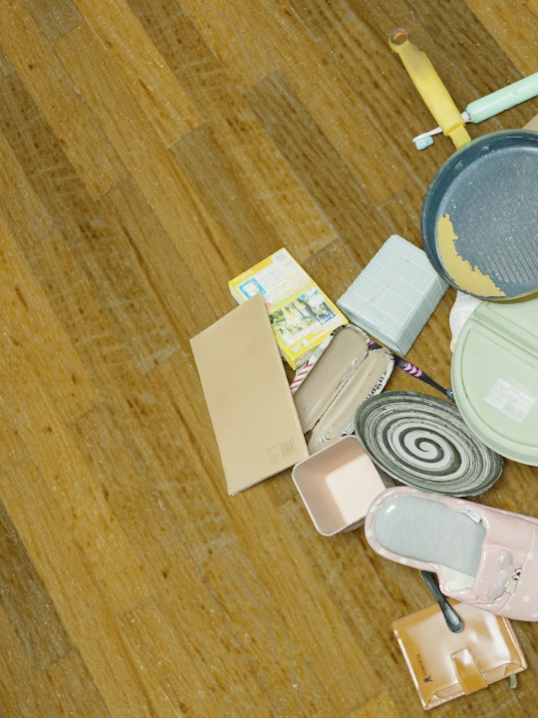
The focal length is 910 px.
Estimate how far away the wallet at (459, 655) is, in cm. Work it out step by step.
Edge pixels: (407, 666), (512, 626)
Actual size: about 12.9 cm
Size in pixels = sqrt((512 - 407)^2 + (666 - 626)^2) = 112 px
Distance = focal length * actual size / size in pixels = 910 * 12.9 / 112 = 104.8 cm
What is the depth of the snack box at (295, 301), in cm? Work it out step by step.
Edge pixels: (254, 265), (322, 346)
Actual size: about 13.2 cm
Size in pixels = sqrt((322 - 254)^2 + (346 - 265)^2) = 106 px
Distance = focal length * actual size / size in pixels = 910 * 13.2 / 106 = 113.3 cm
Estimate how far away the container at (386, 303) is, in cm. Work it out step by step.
Edge pixels: (425, 253), (367, 333)
Actual size: about 11.9 cm
Size in pixels = sqrt((425 - 367)^2 + (333 - 253)^2) = 99 px
Distance = focal length * actual size / size in pixels = 910 * 11.9 / 99 = 109.4 cm
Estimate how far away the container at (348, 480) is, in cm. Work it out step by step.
Edge pixels: (313, 523), (392, 480)
Actual size: about 10.4 cm
Size in pixels = sqrt((392 - 313)^2 + (523 - 480)^2) = 90 px
Distance = focal length * actual size / size in pixels = 910 * 10.4 / 90 = 105.2 cm
